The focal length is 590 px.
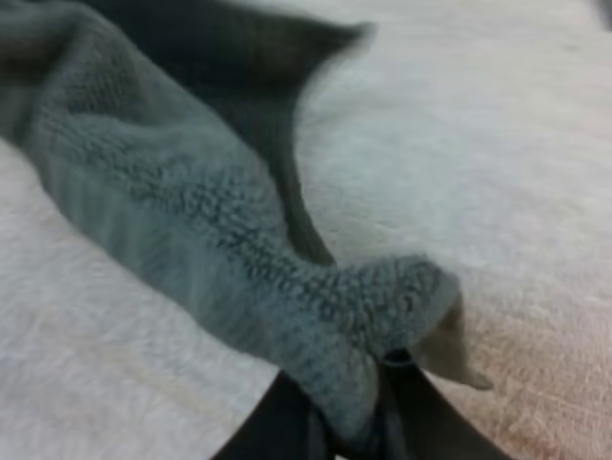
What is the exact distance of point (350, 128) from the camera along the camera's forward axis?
1.378 feet

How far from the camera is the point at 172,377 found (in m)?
0.382

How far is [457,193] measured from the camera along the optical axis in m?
0.394

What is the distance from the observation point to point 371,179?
1.330 ft

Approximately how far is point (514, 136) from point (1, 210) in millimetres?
371

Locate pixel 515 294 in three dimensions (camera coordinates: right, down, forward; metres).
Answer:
(0.131, 0.041, 0.367)

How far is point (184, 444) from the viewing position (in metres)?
0.367

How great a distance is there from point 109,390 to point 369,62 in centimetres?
29.1

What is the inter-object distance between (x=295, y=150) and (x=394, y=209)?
84 millimetres

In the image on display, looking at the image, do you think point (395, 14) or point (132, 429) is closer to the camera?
point (132, 429)

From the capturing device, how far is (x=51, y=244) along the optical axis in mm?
425

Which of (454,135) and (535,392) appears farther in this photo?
(454,135)

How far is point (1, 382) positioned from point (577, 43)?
45.9 cm

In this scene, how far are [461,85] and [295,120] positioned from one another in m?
0.120

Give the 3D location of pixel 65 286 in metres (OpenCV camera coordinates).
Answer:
(-0.167, 0.040, 0.413)

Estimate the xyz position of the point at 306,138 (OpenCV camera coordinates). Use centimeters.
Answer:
(0.0, -6.6, 42.3)

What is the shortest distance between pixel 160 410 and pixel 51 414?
0.074 metres

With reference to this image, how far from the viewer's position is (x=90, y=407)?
383mm

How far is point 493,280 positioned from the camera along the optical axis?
372mm

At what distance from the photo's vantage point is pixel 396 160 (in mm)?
407
